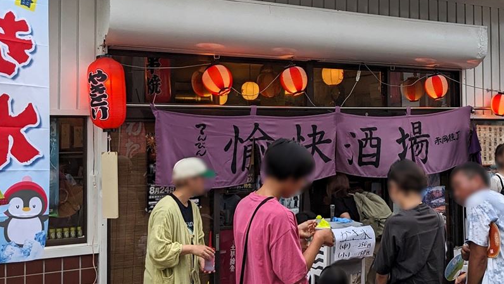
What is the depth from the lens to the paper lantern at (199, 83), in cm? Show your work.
Edge pixels: (196, 70), (203, 97)
True size across the view ≈ 36.8 cm
Size in pixels = sqrt((203 - 196)^2 + (97 - 70)^2) = 28 px
Focal length ≈ 540 px
Depth = focal length * true size / size in pixels = 540 * 36.8 / 28 = 709.7 cm
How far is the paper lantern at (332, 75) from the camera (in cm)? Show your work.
Edge pixels: (321, 77), (343, 77)
True size across the view ≈ 33.7 cm
Size in pixels = 343 - 321 = 22 px
Depth = focal length * true size / size in pixels = 540 * 33.7 / 22 = 827.2 cm
